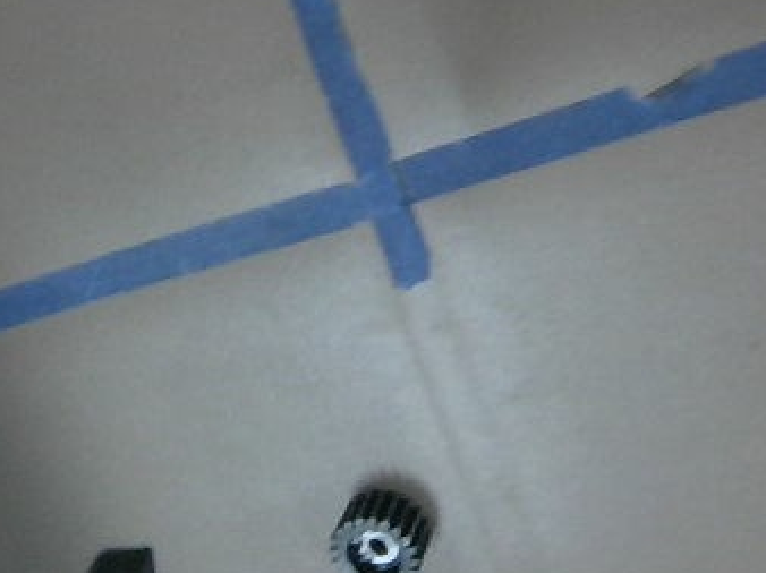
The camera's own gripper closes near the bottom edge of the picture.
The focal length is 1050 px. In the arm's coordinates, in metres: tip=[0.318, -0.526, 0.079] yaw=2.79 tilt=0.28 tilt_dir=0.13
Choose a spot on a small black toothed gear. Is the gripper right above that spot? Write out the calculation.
Small black toothed gear: pixel (379, 537)
Where the gripper would land: (532, 363)
Gap right in the picture ≈ -0.036 m
Gap up in the picture ≈ -0.048 m
Picture right, in the arm's axes = (cos(yaw), sin(yaw)) = (cos(2.79), sin(2.79)) = (-0.939, 0.344)
Picture up, in the arm's axes = (-sin(yaw), cos(yaw)) = (-0.344, -0.939)
Move = gap right × picture right + gap up × picture up = -0.036 × (-0.939, 0.344) + (-0.048) × (-0.344, -0.939) = (0.050, 0.033) m
Goal = tip + move = (0.318, -0.526) + (0.050, 0.033) = (0.368, -0.493) m
Length of the move = √(0.050² + 0.033²) = 0.060 m
Lined up (within 0.02 m)? 0.060 ≥ 0.02, so no
